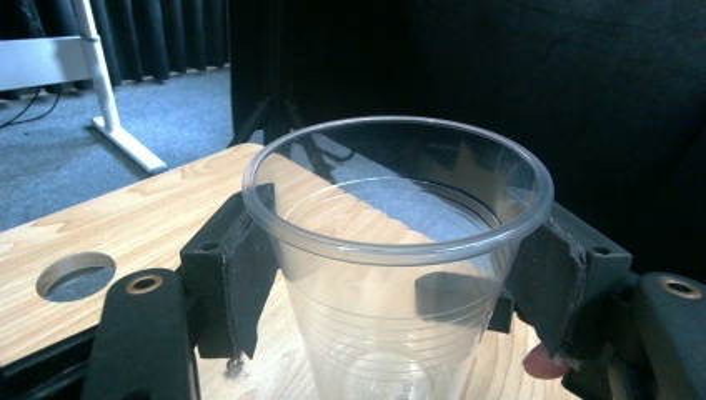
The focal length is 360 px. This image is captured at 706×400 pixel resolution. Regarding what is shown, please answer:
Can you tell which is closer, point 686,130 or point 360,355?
point 360,355

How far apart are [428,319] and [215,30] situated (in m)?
2.467

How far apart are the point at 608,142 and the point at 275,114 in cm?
103.9

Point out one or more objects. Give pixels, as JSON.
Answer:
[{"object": "single clear plastic cup", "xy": [397, 250]}]

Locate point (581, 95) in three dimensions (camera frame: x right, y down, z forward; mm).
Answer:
(553, -249, 858)

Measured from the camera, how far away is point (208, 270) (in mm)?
71

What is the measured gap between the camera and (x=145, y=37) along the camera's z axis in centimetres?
185.8

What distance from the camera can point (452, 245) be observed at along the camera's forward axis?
0.064 metres

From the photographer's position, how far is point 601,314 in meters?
0.072

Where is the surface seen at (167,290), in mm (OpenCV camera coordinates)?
(-34, 17, 67)

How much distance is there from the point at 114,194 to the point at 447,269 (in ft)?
1.252

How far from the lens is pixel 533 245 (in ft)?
0.274

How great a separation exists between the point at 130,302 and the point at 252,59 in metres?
1.309

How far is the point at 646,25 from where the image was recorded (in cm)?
75.2

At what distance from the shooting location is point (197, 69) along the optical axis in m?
2.178

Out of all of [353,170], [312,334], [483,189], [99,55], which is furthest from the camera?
[99,55]

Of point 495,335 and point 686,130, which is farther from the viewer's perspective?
point 686,130

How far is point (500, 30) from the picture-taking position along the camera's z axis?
3.059 ft
